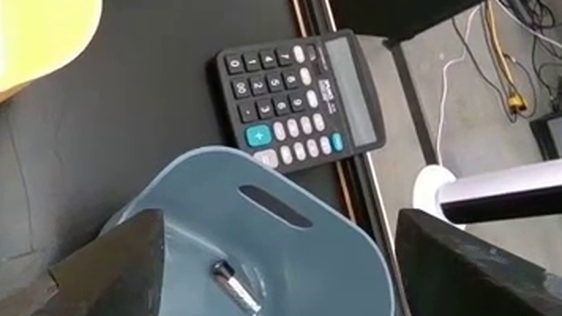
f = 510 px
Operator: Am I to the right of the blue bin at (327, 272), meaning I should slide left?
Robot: No.
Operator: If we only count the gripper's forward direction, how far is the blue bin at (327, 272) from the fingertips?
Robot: I'd say 0.223 metres.
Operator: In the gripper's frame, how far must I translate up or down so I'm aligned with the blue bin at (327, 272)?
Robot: It's 0.164 metres down.
